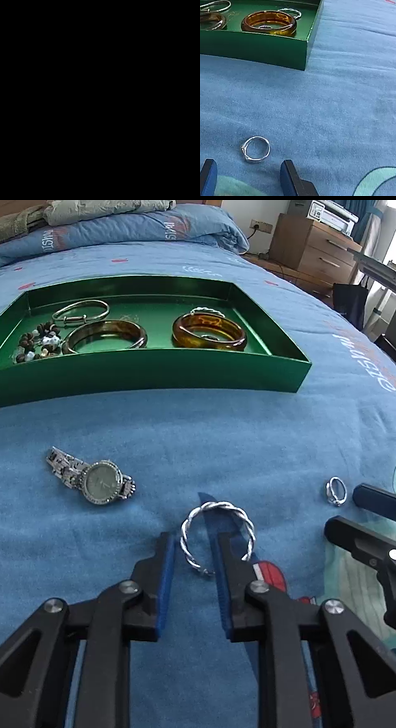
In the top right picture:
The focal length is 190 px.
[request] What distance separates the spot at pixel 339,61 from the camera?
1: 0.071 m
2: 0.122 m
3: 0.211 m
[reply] 3
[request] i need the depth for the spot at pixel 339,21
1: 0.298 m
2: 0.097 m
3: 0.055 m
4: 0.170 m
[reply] 1
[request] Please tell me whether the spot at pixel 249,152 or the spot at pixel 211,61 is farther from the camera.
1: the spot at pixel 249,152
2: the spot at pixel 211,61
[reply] 2
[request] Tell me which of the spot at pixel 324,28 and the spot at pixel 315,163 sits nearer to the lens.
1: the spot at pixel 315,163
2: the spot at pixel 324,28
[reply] 1
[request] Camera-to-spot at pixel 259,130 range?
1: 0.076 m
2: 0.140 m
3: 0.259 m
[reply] 2
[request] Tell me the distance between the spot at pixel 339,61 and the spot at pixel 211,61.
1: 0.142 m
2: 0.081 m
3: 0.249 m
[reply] 1
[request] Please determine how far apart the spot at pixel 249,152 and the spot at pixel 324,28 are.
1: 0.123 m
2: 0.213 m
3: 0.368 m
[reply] 2
